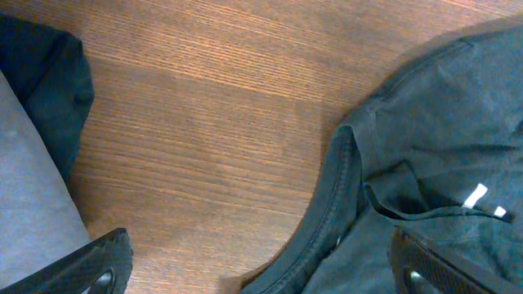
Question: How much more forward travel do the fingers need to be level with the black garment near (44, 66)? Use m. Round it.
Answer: 0.10m.

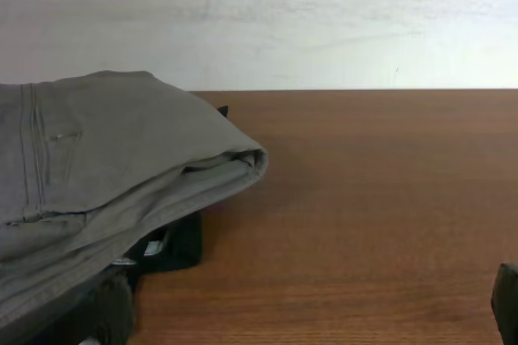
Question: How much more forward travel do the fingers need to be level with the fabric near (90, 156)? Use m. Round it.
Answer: 0.20m.

